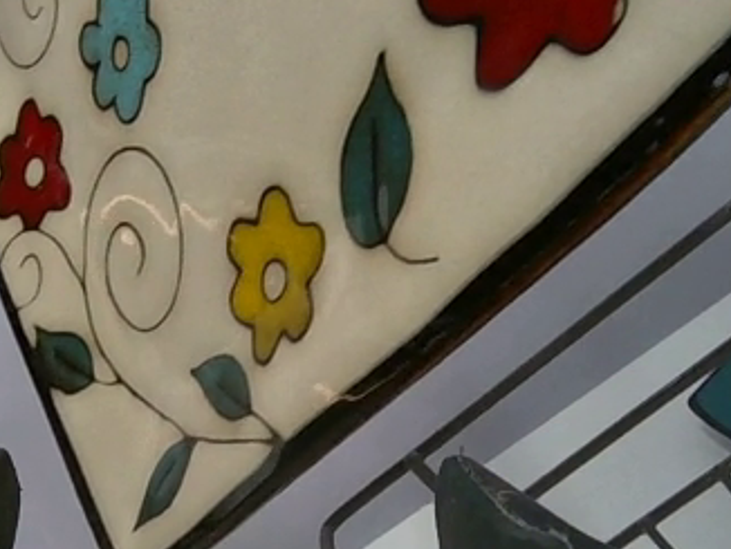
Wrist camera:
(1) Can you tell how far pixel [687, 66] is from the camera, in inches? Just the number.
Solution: 5
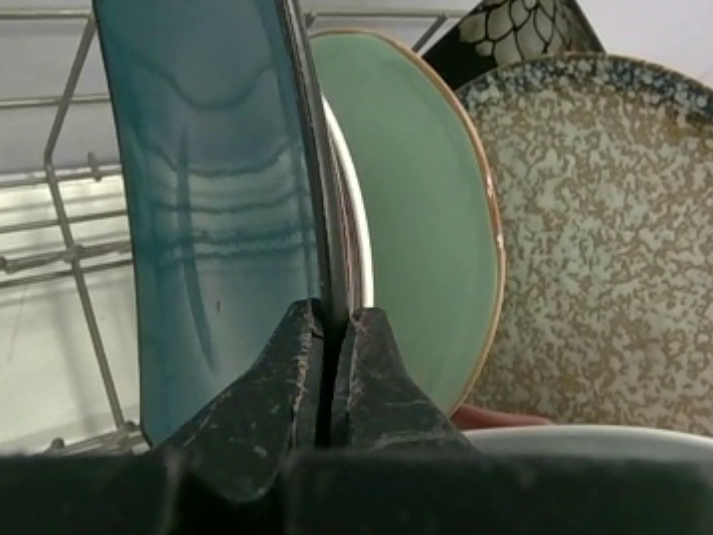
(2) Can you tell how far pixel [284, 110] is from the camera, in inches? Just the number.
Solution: 6
